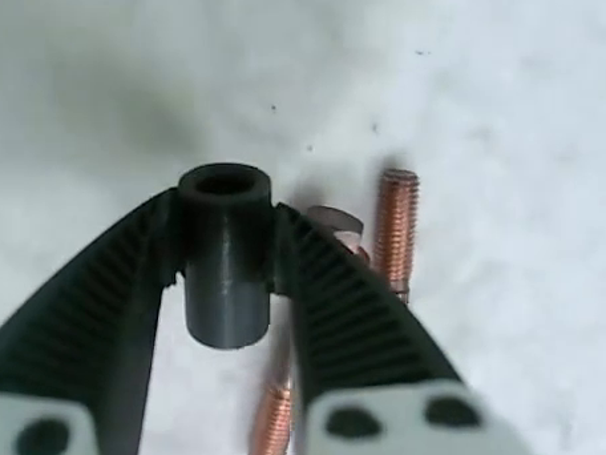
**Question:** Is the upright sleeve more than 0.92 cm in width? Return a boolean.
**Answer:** True

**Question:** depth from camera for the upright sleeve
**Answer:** Approximately 12.9 cm

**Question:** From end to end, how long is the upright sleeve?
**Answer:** Approximately 4.2 cm

